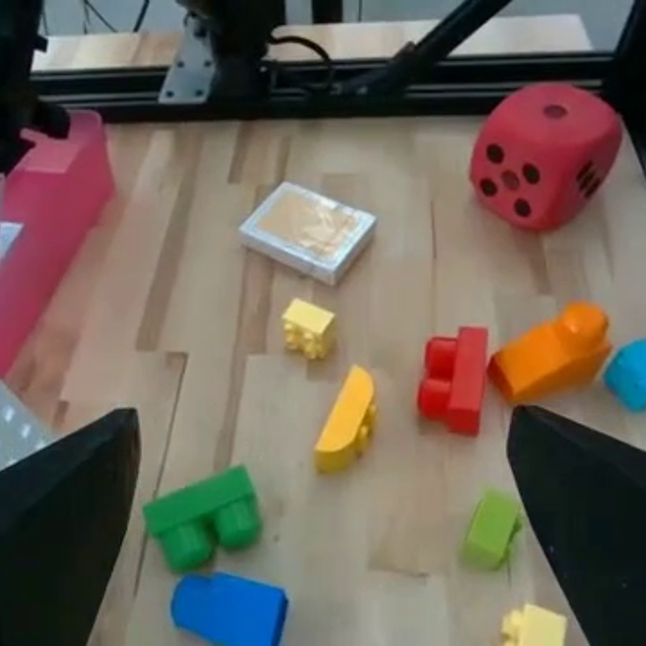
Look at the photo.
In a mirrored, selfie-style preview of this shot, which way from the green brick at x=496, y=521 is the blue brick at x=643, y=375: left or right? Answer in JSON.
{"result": "left"}
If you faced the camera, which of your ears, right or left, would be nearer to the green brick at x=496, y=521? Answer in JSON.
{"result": "left"}
